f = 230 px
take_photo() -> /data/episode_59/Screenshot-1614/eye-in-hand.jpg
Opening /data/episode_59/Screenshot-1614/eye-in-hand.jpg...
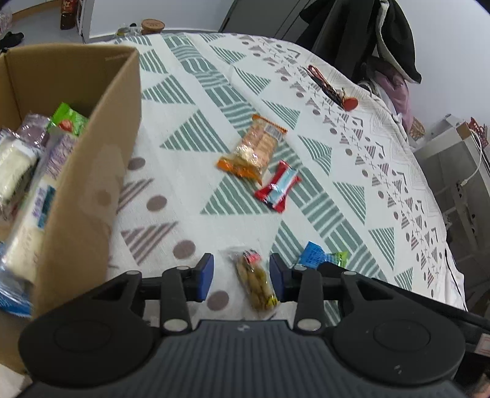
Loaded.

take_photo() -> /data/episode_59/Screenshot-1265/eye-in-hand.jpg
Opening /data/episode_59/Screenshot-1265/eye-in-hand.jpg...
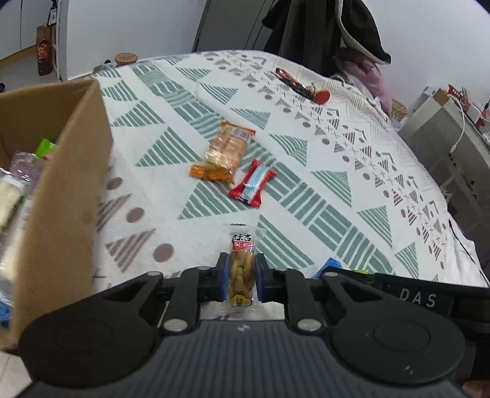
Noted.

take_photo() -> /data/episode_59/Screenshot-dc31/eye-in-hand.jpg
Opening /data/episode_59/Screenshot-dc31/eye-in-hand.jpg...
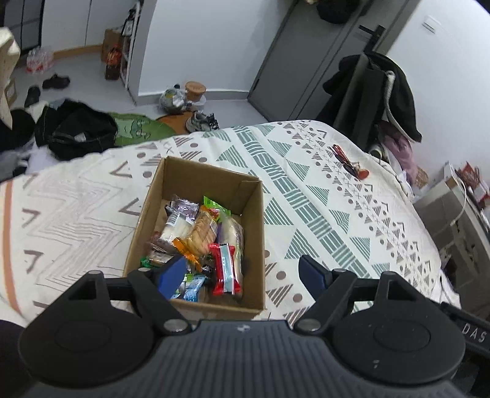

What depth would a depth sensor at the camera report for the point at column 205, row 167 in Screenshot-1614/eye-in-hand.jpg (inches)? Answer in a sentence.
The point at column 205, row 167 in Screenshot-1614/eye-in-hand.jpg is at a depth of 8.8 inches.
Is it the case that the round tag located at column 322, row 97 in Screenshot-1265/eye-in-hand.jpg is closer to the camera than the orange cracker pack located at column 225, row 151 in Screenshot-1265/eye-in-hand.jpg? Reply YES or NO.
NO
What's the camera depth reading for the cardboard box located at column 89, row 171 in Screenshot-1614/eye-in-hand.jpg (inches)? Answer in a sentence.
The cardboard box located at column 89, row 171 in Screenshot-1614/eye-in-hand.jpg is at a depth of 3.6 inches.
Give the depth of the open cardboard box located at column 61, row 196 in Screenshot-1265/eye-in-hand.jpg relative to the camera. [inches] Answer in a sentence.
From where the picture was taken, the open cardboard box located at column 61, row 196 in Screenshot-1265/eye-in-hand.jpg is about 3.9 inches away.
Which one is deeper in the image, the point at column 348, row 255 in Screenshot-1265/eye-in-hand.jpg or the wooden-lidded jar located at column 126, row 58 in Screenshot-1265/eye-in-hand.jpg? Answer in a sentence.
Of the wooden-lidded jar located at column 126, row 58 in Screenshot-1265/eye-in-hand.jpg and the point at column 348, row 255 in Screenshot-1265/eye-in-hand.jpg, the one farther from the camera is the wooden-lidded jar located at column 126, row 58 in Screenshot-1265/eye-in-hand.jpg.
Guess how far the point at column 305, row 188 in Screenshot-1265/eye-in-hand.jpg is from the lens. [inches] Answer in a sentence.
The point at column 305, row 188 in Screenshot-1265/eye-in-hand.jpg appears at a camera distance of 10.7 inches.
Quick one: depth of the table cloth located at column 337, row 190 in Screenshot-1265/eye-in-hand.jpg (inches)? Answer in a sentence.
Relative to the camera, the table cloth located at column 337, row 190 in Screenshot-1265/eye-in-hand.jpg sits at a depth of 11.5 inches.
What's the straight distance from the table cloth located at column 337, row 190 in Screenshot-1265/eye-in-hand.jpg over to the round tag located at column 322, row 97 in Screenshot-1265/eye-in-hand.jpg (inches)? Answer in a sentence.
The straight-line distance between the table cloth located at column 337, row 190 in Screenshot-1265/eye-in-hand.jpg and the round tag located at column 322, row 97 in Screenshot-1265/eye-in-hand.jpg is 11.8 inches.
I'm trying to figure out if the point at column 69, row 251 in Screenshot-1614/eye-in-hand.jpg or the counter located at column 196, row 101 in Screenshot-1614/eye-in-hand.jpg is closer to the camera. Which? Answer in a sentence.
Comparing how far the point at column 69, row 251 in Screenshot-1614/eye-in-hand.jpg and the counter located at column 196, row 101 in Screenshot-1614/eye-in-hand.jpg are from the camera, the nearer is the point at column 69, row 251 in Screenshot-1614/eye-in-hand.jpg.
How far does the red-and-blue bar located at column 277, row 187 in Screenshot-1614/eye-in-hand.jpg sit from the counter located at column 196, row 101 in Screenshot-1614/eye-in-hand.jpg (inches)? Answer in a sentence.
A string stretched from the counter located at column 196, row 101 in Screenshot-1614/eye-in-hand.jpg to the red-and-blue bar located at column 277, row 187 in Screenshot-1614/eye-in-hand.jpg would measure 6.0 inches.
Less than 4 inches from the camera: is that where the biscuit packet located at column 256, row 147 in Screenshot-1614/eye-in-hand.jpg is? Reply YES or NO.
NO
